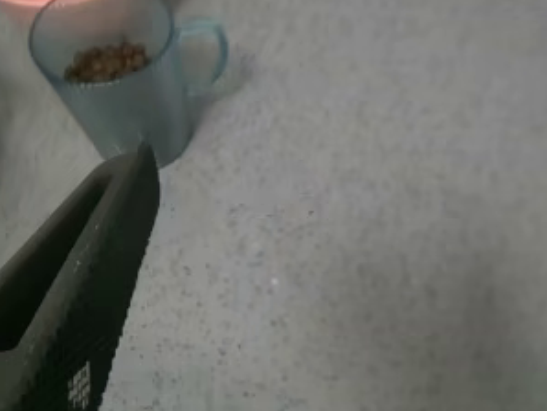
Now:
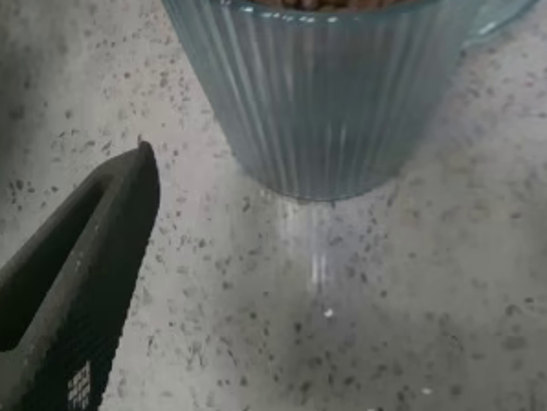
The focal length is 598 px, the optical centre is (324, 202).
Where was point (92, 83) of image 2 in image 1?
[27, 130]
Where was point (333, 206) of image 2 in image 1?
hidden
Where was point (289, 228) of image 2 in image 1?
hidden
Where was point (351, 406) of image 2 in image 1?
[157, 257]
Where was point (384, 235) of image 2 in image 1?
[173, 184]
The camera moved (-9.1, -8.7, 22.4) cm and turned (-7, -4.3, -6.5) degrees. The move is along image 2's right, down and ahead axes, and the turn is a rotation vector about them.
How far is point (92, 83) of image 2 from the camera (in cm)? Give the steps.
In image 1: (27, 130)
Lens distortion: small
Without the rotation = (27, 130) rotated by (7, 4.3, 6.5) degrees = (88, 27)
Disparity in y = 27 − 83 = -56 px
Pixels from centre = 27 − 202 = -175 px
Depth = (focal length × move down − pixels from centre × move ahead) / disparity = (598 × (-8.7) − (-175) × 22.4) / (-56) = (-5202.6 − (-3920)) / (-56) = -1282.6 / (-56) = 22.9 cm
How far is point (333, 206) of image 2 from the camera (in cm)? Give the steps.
In image 1: hidden, so can't triangulate
Depth ≈ 20.7 cm
